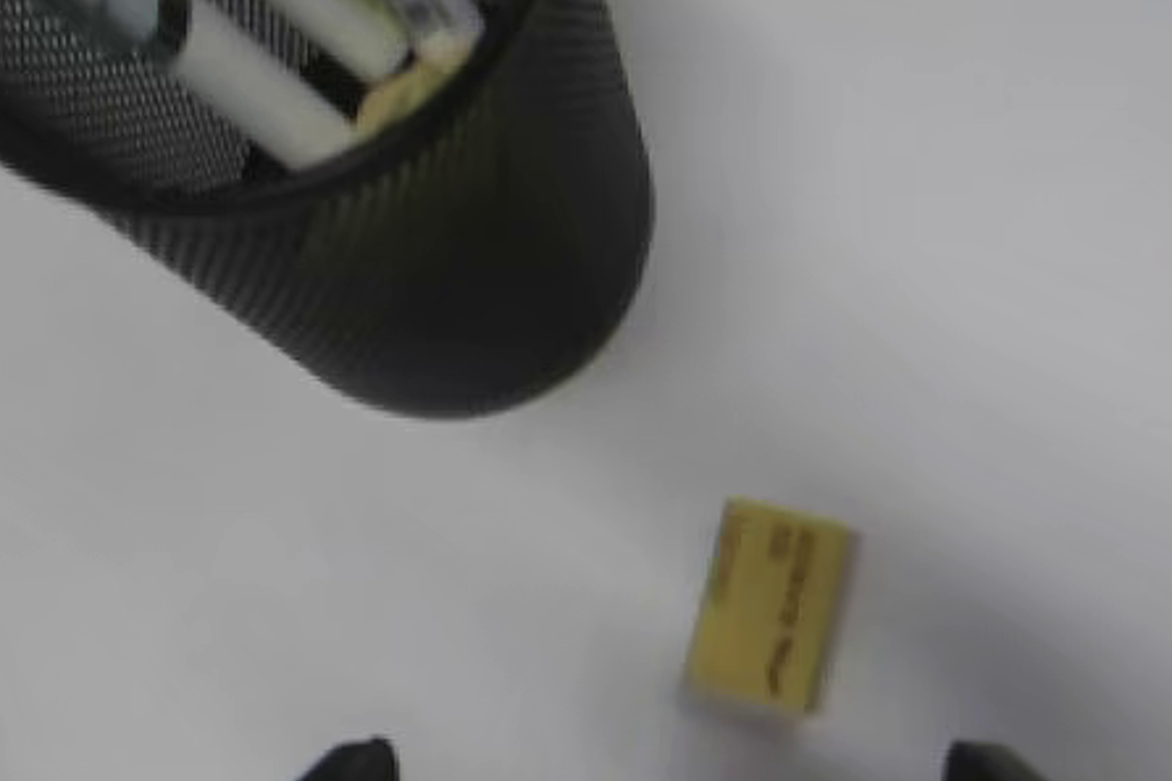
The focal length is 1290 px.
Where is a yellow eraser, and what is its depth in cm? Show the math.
Location: (760, 648)
Endpoints: (749, 703), (795, 514)
Span in the image = √((795 − 749)² + (703 − 514)²) = 195 px
True span ≈ 3.2 cm
Distance = focal length × true span / span in the image = 1290 × 3.2 / 195 = 21.2 cm
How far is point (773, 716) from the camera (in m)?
0.22
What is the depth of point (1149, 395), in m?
0.22
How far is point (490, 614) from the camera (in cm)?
22.9
